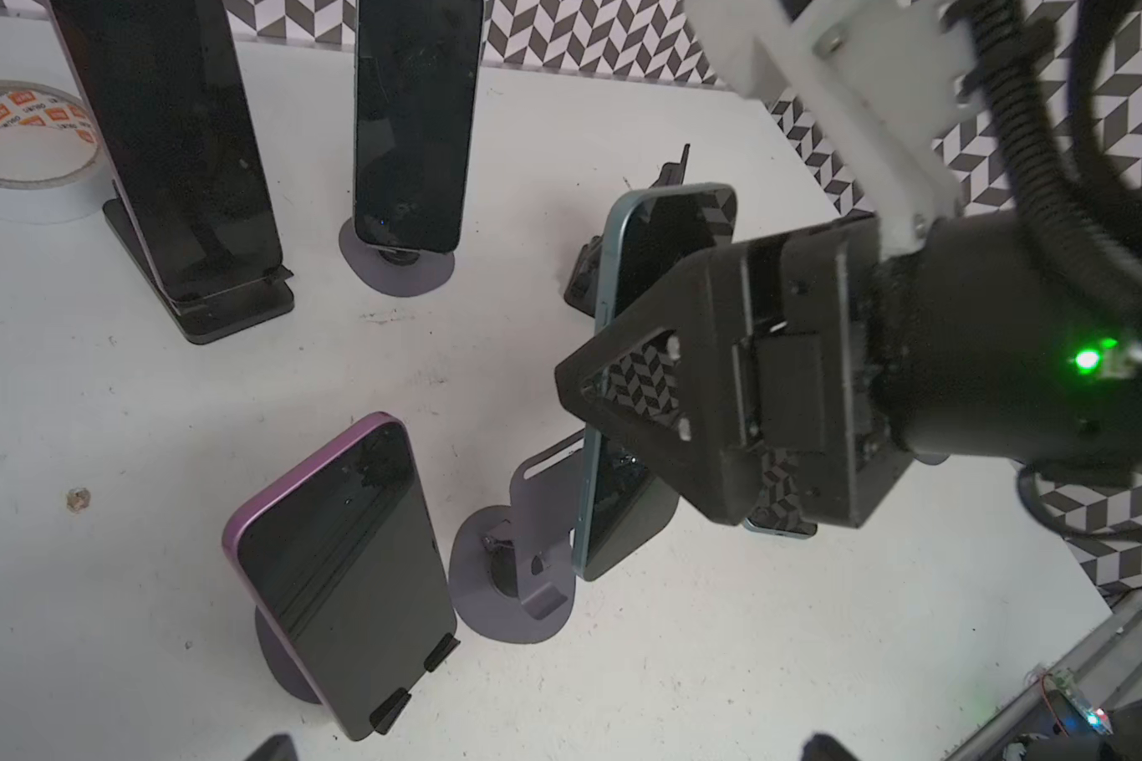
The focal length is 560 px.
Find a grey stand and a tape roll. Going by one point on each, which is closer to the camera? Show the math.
Grey stand: pixel (424, 273), depth ≈ 44.2 cm
Tape roll: pixel (6, 137), depth ≈ 36.7 cm
Depths: 36.7 < 44.2
Closer to the camera: tape roll
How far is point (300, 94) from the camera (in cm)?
49.0
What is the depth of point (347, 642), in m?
0.233
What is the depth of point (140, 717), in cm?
26.3
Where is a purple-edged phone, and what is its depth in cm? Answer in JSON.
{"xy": [329, 545], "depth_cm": 20.4}
